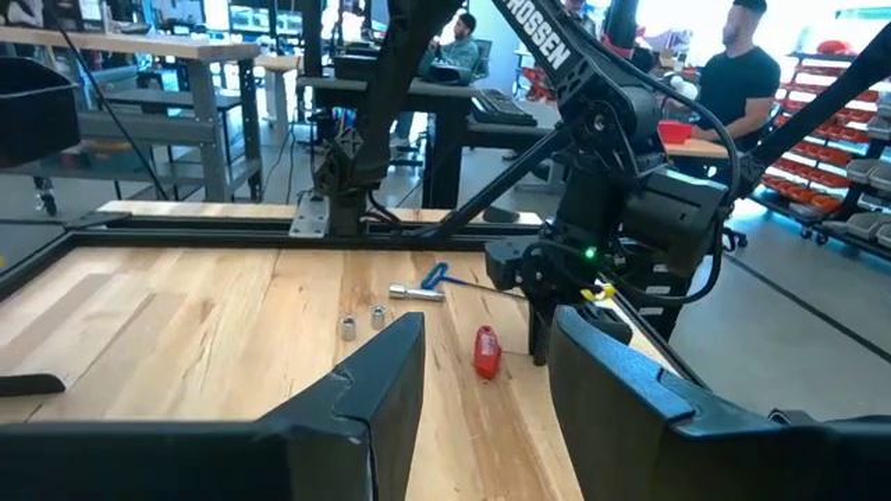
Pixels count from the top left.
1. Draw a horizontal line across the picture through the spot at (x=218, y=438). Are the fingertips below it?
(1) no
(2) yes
1
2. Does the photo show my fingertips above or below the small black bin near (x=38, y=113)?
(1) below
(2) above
1
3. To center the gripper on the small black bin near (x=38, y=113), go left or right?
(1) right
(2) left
2
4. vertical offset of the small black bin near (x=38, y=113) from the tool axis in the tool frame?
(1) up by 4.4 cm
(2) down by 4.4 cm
1
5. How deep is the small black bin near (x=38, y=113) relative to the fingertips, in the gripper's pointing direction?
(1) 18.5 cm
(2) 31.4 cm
1
